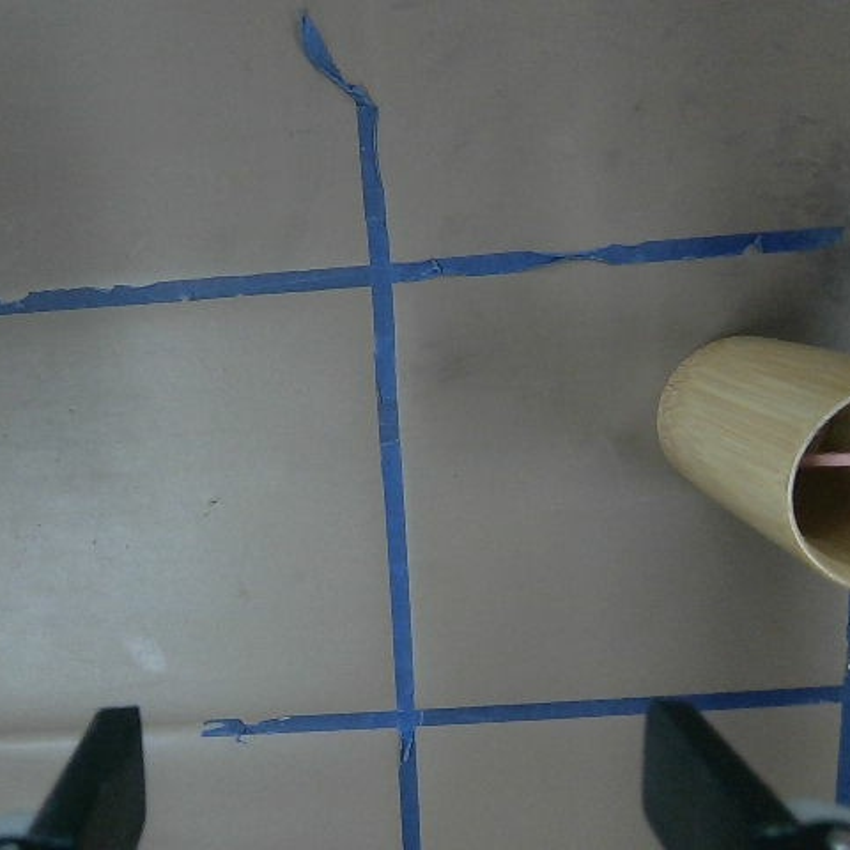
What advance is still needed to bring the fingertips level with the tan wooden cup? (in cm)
approximately 16.5 centimetres
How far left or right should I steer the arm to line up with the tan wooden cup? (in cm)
15.3 centimetres to the right
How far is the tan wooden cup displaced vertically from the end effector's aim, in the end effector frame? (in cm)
5.2 centimetres up
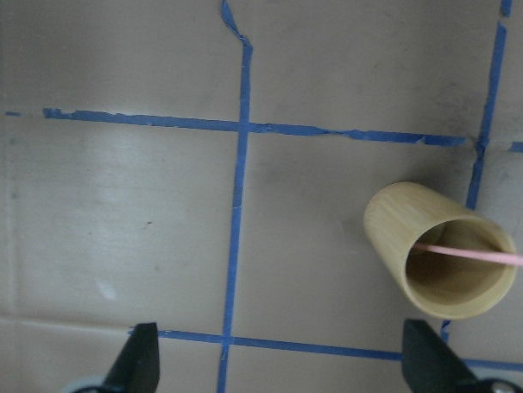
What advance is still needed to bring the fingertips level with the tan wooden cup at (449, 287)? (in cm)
approximately 16.9 centimetres
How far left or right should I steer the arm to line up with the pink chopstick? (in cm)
17.0 centimetres to the right
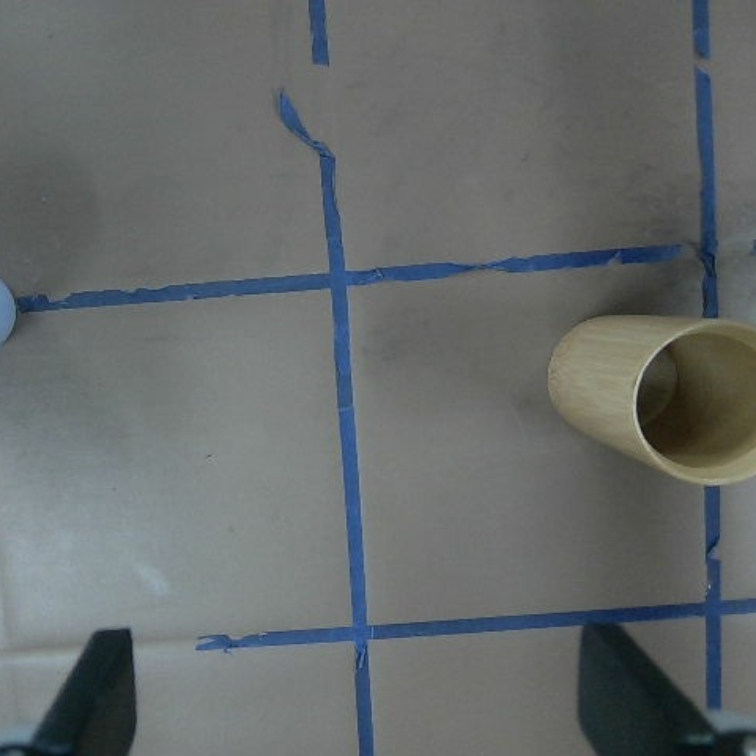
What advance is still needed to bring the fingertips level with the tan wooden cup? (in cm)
approximately 29.3 centimetres
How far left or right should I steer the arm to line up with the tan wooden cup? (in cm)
23.0 centimetres to the right
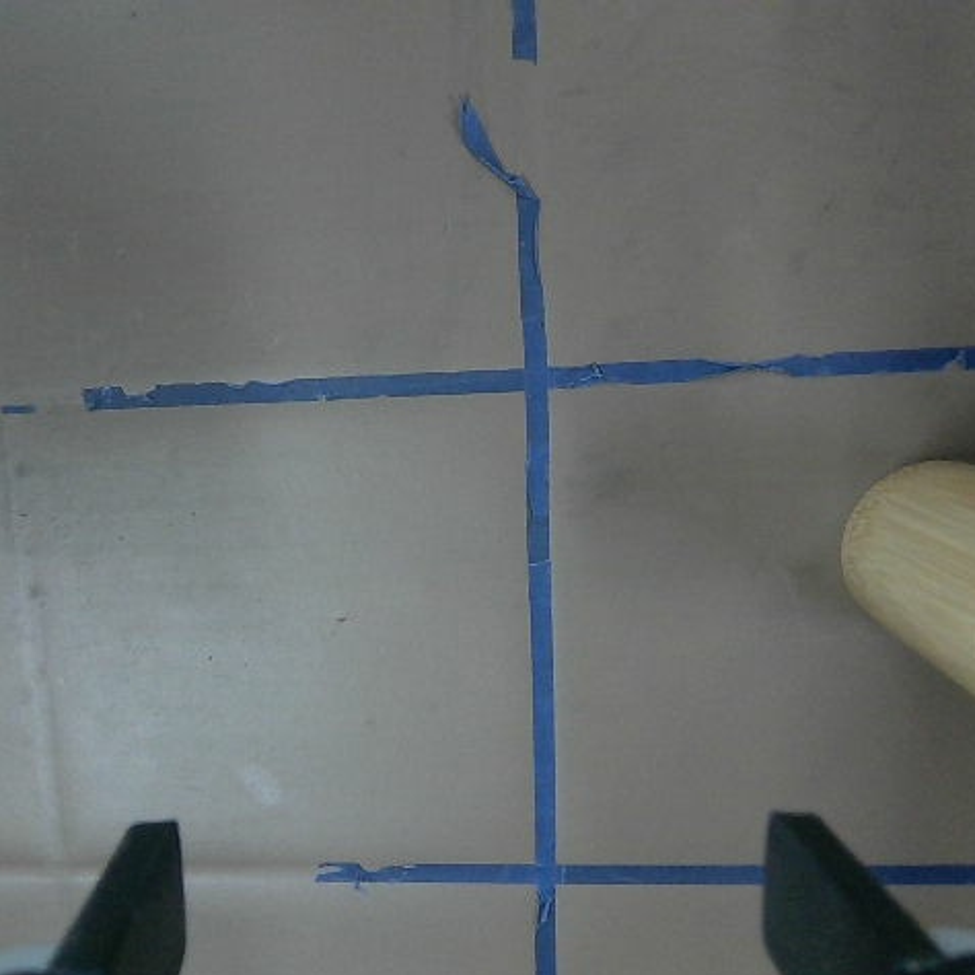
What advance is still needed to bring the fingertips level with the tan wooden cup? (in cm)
approximately 17.5 centimetres
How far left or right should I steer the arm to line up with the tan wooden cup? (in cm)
18.1 centimetres to the right
